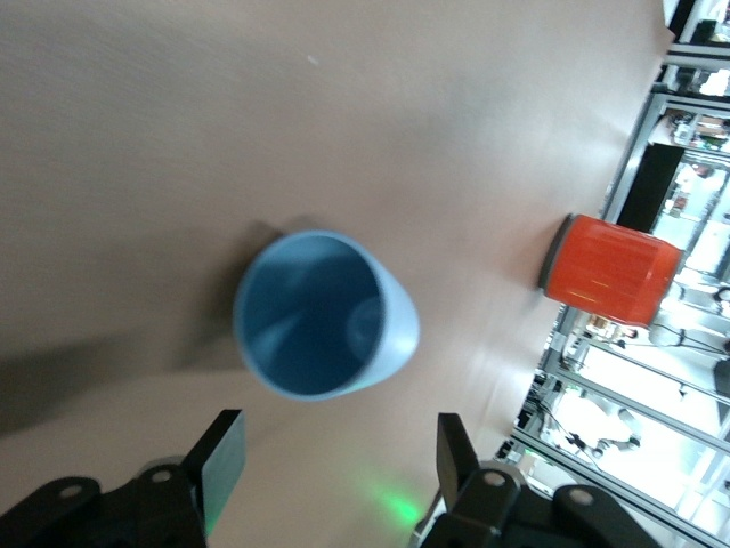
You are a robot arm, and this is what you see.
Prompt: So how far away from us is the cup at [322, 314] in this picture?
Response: 277 mm.

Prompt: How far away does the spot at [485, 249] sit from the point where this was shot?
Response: 517 mm.

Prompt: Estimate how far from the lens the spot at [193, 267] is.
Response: 191 mm.

